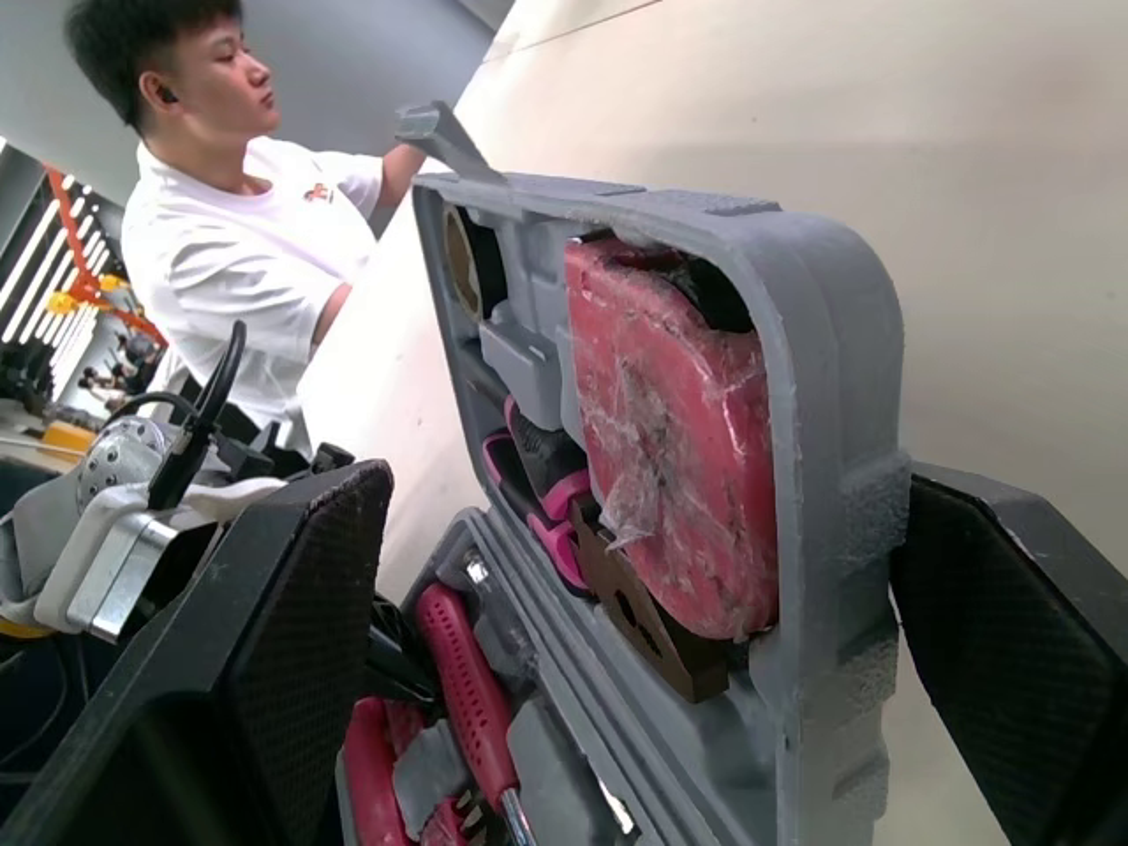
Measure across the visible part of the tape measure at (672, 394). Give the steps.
True size: about 5.7 cm
Edges: (656, 249), (700, 634)
Apparent size = sqrt((700 - 656)^2 + (634 - 249)^2) = 388 px
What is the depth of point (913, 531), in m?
0.085
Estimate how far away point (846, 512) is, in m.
0.074
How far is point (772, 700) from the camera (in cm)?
9.1
